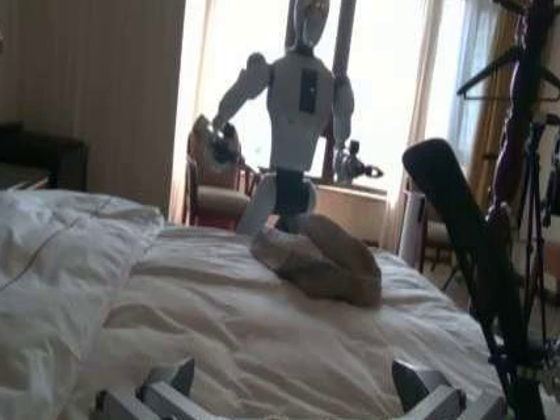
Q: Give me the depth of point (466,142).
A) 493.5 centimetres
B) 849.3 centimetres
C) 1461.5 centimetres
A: A) 493.5 centimetres
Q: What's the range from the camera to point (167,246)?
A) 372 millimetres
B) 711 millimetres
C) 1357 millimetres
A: C) 1357 millimetres
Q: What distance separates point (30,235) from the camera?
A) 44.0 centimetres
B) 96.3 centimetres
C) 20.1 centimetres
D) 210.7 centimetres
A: B) 96.3 centimetres
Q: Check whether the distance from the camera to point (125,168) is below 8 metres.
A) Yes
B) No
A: A) Yes
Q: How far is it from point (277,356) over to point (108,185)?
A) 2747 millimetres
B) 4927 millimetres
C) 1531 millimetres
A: A) 2747 millimetres
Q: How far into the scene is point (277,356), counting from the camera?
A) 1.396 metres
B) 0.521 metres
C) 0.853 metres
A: C) 0.853 metres
